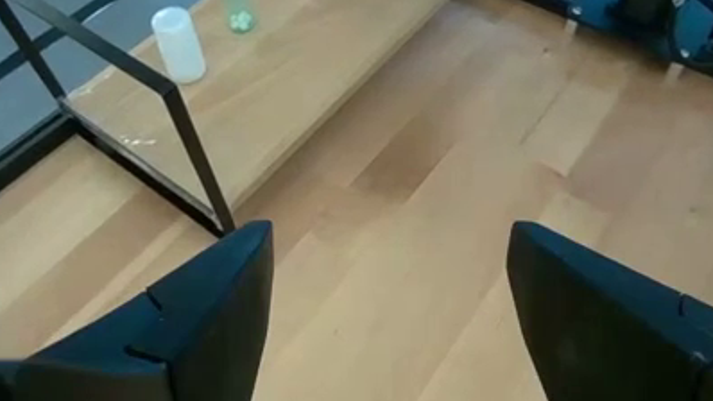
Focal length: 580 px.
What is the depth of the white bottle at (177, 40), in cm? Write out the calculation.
True size ≈ 6.7 cm
Edge pixels: (166, 7), (191, 82)
Size in the image = √((191 − 166)² + (82 − 7)²) = 79 px
Distance from the camera = focal length × true size / size in the image = 580 × 6.7 / 79 = 49.2 cm
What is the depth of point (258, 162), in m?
0.454
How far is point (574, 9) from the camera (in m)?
0.581
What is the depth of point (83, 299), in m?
0.438
